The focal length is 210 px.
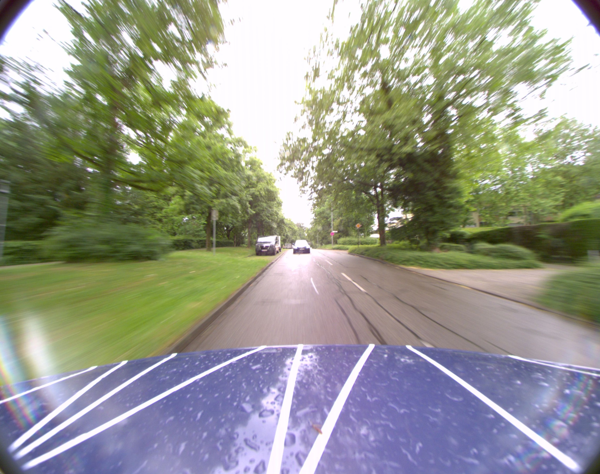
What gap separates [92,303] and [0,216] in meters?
13.4

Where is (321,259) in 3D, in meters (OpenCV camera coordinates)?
(1.54, 1.51, 16.10)

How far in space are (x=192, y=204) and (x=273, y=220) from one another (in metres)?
11.8

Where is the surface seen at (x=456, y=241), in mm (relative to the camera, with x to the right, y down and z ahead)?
(14022, 198, 19075)

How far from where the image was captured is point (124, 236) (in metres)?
7.32

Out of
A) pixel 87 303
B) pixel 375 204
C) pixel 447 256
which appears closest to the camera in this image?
pixel 87 303

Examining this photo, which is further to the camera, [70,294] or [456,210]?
[456,210]

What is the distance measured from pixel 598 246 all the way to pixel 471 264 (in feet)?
16.9

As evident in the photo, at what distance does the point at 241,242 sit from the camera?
60970 millimetres

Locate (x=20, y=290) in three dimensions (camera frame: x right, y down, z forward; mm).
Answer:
(-5779, 1058, 4334)

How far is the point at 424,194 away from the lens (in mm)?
13116

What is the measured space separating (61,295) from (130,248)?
3.09m

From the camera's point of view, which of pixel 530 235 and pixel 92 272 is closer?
pixel 92 272

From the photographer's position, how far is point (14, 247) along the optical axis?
10.5 meters

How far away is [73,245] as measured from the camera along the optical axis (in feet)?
20.9

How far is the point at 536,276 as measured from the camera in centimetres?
829

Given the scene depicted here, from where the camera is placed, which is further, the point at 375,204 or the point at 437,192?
the point at 375,204

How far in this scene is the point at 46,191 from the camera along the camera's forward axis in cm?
1279

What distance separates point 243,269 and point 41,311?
6334mm

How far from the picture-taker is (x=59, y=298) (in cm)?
424

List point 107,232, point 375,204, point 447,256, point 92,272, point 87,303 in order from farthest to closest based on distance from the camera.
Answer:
point 375,204 → point 447,256 → point 107,232 → point 92,272 → point 87,303

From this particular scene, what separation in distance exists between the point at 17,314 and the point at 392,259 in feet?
45.7

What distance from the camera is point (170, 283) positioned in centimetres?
606
